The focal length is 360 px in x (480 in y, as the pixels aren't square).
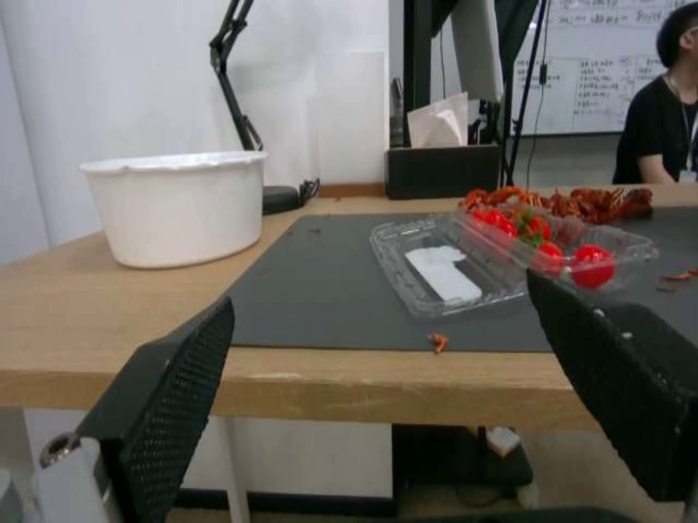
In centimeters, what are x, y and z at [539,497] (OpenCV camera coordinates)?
(63.7, 57.4, 117.6)

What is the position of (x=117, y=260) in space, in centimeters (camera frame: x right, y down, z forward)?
(-28.6, -0.6, 44.0)

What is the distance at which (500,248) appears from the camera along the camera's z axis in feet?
1.121

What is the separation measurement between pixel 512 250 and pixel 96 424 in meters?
0.325

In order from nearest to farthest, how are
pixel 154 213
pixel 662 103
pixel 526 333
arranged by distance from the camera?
1. pixel 526 333
2. pixel 154 213
3. pixel 662 103

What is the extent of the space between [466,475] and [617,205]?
0.882 metres

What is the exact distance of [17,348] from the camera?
0.904 feet

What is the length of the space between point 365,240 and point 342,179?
1.243ft

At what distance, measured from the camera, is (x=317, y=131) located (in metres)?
0.818

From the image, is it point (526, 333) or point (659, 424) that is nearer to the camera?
point (659, 424)

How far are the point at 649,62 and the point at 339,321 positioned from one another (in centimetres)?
316.2

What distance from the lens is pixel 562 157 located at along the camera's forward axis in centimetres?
275.1

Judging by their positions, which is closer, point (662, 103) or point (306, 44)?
point (306, 44)

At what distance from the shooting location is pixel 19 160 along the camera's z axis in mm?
862

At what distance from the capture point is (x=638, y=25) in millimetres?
2385

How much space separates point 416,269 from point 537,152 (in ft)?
9.358

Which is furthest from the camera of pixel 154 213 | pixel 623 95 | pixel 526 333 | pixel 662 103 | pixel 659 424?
pixel 623 95

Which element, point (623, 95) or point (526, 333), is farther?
point (623, 95)

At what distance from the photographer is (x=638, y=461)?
77 mm

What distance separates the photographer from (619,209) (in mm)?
491

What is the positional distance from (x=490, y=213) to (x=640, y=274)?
0.150 meters

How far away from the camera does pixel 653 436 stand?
7.2 centimetres

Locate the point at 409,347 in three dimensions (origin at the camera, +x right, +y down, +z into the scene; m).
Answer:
(0.043, 0.042, 0.246)
